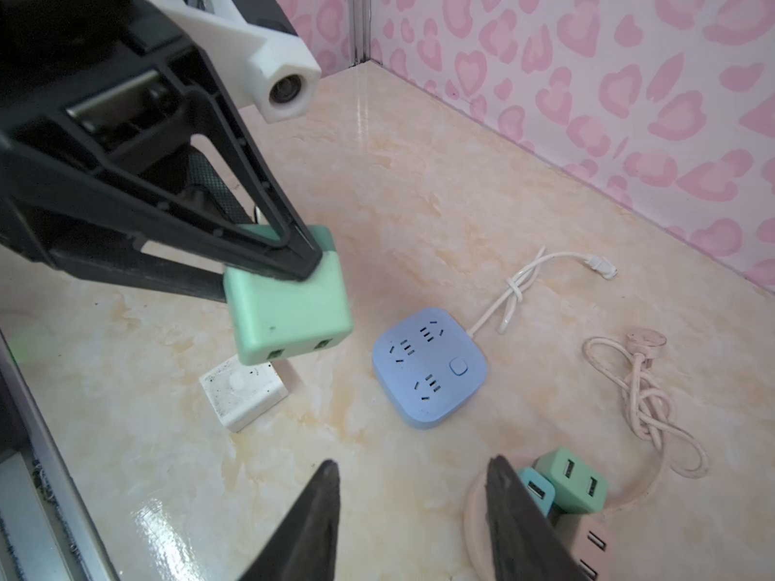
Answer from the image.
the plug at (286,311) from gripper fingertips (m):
0.066
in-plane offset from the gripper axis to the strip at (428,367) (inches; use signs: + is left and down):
[-0.8, 4.6]
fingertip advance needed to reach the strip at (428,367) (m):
0.191
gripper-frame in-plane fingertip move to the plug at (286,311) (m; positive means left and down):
[0.043, -0.029]
